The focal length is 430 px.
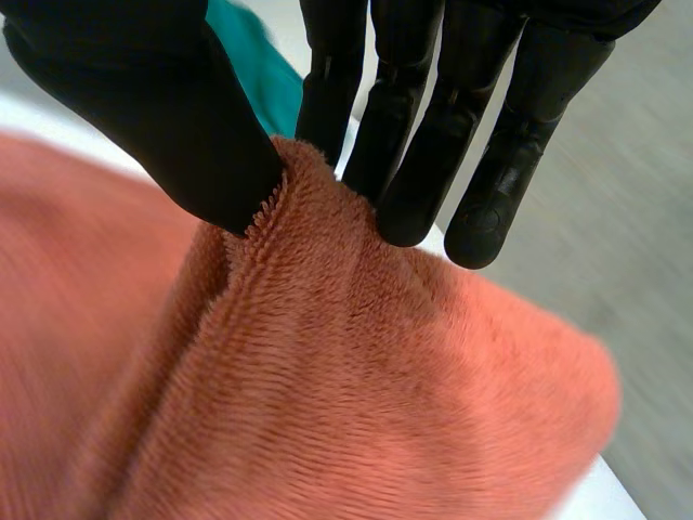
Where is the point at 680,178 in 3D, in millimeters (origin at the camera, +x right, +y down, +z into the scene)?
(412, -96, 515)

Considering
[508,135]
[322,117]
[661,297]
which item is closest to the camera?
[508,135]

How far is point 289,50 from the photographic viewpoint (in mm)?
730

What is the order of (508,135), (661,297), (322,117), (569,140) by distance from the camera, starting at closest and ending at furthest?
(508,135), (322,117), (661,297), (569,140)

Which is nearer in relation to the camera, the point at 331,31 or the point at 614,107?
the point at 331,31

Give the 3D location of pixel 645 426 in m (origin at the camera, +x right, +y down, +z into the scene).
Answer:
(0.356, 0.199, 0.495)

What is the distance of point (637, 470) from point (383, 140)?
1.854 feet

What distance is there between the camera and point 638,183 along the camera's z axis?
1.790 feet

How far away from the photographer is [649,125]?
1.801 ft

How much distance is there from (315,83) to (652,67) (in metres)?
0.624

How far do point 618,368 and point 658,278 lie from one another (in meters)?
0.120

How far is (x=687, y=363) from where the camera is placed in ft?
1.575

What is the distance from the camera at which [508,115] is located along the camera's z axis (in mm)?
115

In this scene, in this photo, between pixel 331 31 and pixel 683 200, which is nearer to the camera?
pixel 331 31

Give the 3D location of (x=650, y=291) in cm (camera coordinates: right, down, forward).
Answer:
(37.5, 4.3, 51.5)

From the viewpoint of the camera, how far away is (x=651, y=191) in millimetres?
534

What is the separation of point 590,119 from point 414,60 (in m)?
0.590

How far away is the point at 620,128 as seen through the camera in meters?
0.571

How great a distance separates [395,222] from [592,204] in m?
0.568

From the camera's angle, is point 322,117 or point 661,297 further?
point 661,297

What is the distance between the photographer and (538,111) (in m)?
0.109

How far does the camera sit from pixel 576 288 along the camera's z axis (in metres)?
0.574

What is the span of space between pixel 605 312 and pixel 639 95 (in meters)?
0.293
